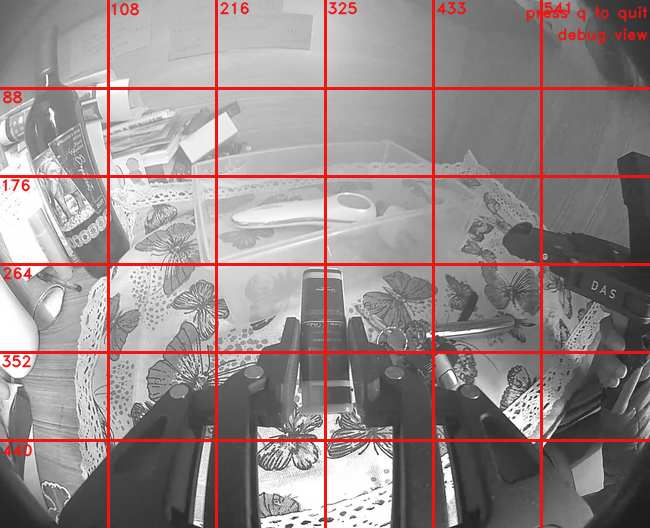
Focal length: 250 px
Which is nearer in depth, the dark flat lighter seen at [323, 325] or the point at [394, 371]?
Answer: point at [394, 371]
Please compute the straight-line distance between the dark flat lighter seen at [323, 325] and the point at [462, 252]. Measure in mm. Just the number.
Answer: 228
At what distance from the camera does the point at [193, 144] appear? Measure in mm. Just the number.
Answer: 254
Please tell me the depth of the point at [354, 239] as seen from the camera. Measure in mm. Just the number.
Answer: 164
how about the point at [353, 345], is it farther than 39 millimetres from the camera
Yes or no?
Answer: yes
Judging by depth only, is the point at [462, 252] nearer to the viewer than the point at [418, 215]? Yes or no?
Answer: no
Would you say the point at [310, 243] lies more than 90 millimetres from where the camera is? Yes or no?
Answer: yes
